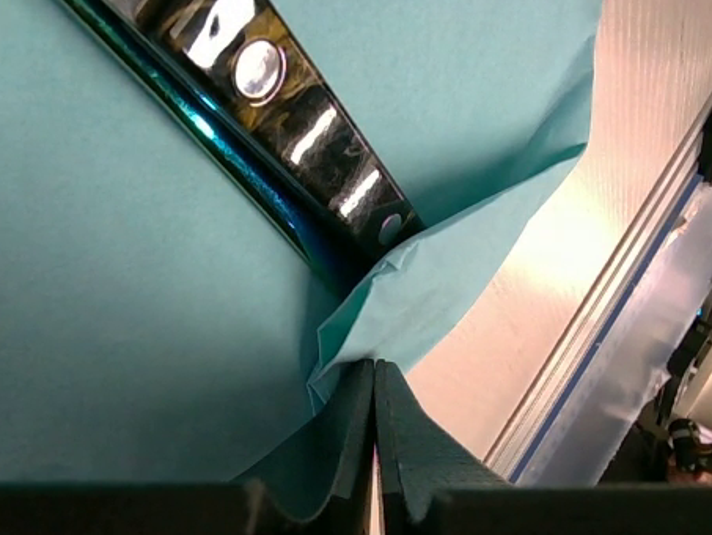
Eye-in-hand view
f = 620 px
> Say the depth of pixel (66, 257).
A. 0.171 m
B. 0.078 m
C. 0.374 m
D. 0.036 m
B. 0.078 m
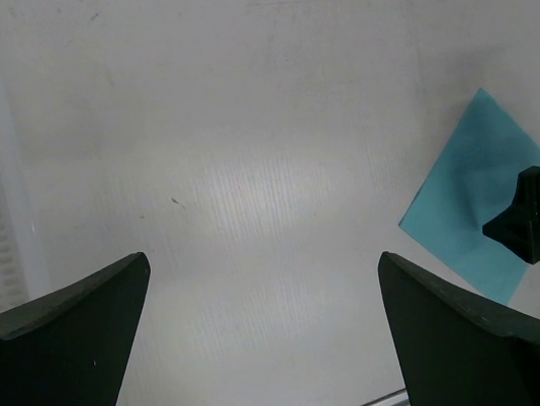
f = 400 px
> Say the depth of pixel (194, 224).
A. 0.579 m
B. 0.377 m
B. 0.377 m
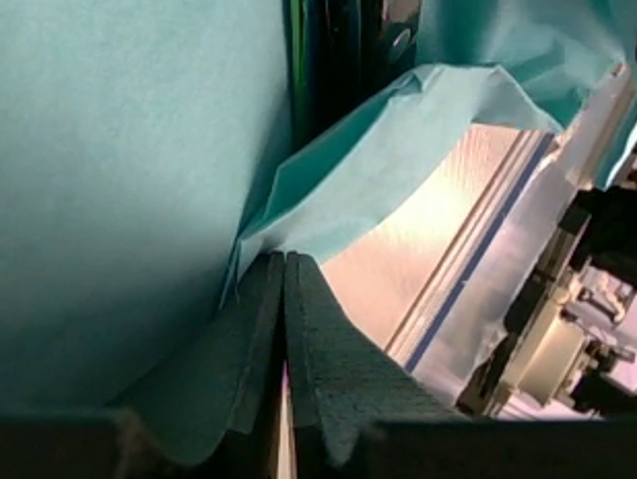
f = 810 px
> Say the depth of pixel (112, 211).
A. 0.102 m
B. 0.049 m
A. 0.102 m
